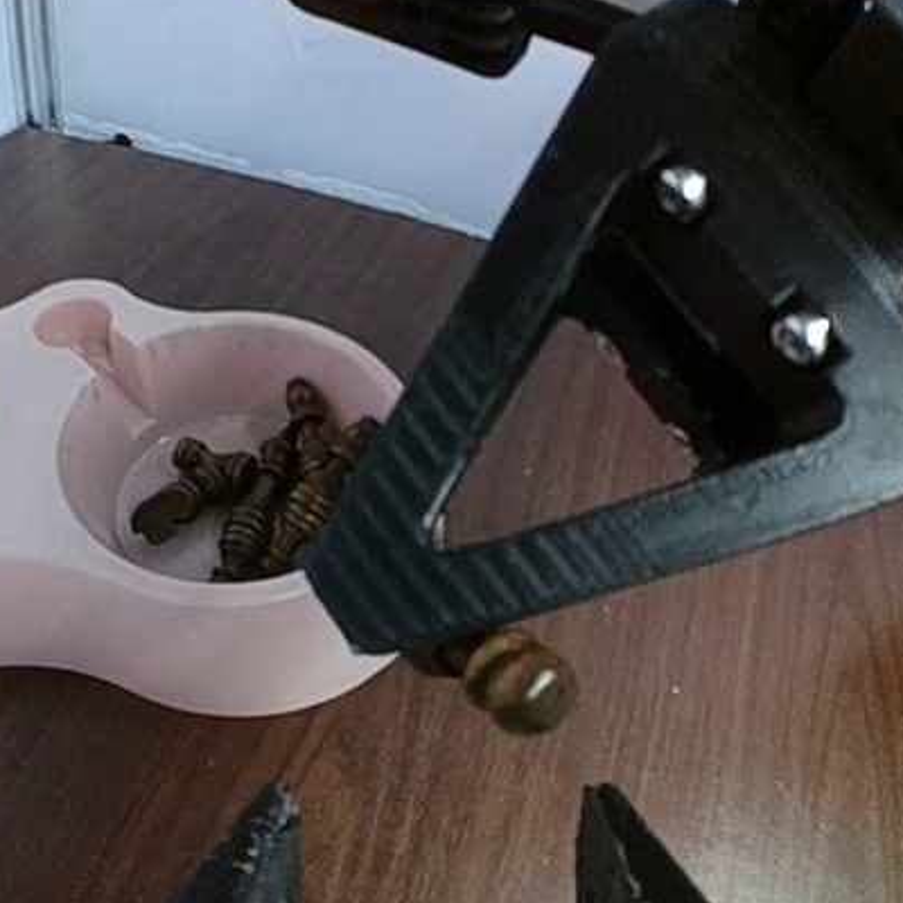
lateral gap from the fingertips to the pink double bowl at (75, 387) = left by 13 cm
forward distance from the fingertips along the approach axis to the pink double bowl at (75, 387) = 18 cm
